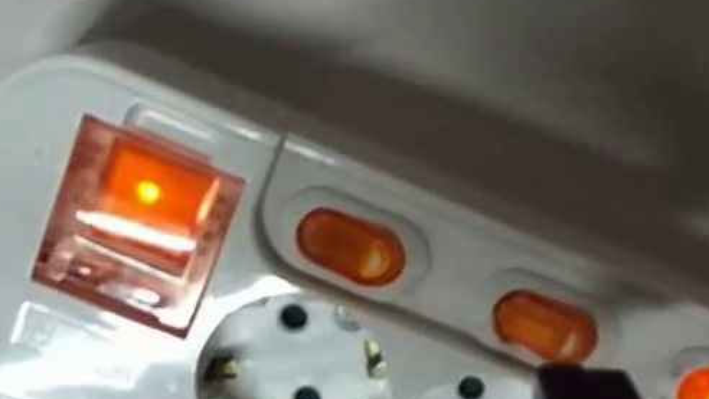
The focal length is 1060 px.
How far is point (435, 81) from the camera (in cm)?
23.6
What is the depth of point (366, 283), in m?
0.209
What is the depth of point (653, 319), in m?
0.212
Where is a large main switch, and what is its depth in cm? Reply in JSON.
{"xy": [140, 221], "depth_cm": 20.4}
